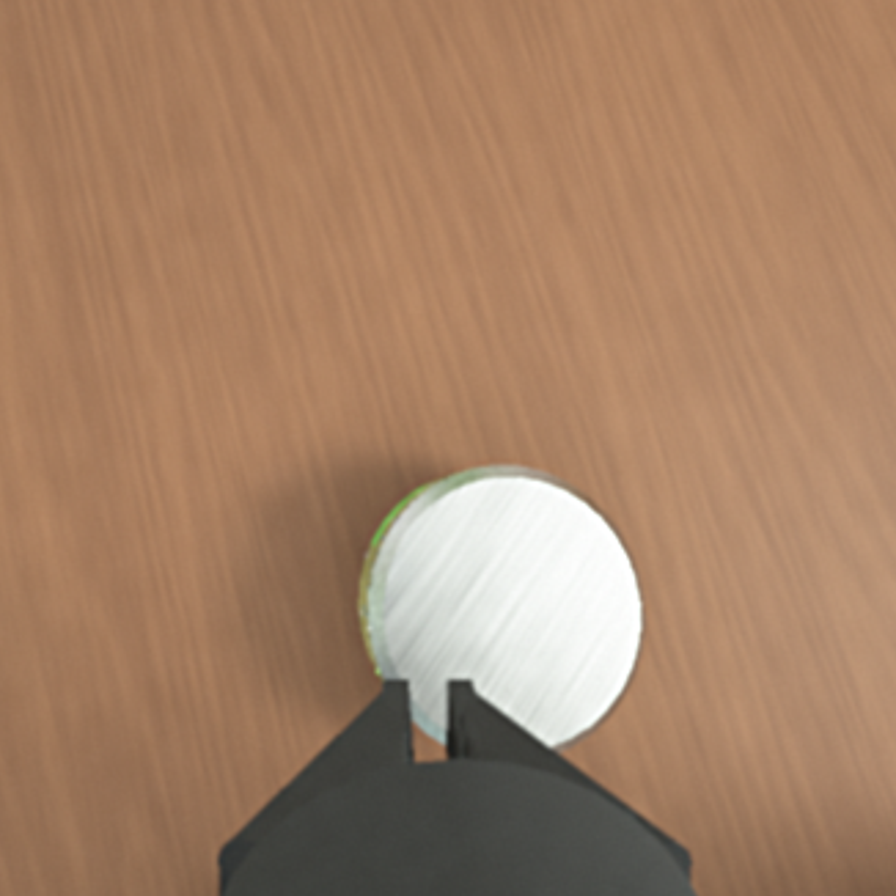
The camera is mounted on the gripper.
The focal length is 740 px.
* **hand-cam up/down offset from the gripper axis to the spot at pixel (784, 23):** up 19.7 cm
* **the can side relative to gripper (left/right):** right
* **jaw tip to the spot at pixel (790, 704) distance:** 16.9 cm
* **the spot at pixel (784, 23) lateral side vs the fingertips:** right
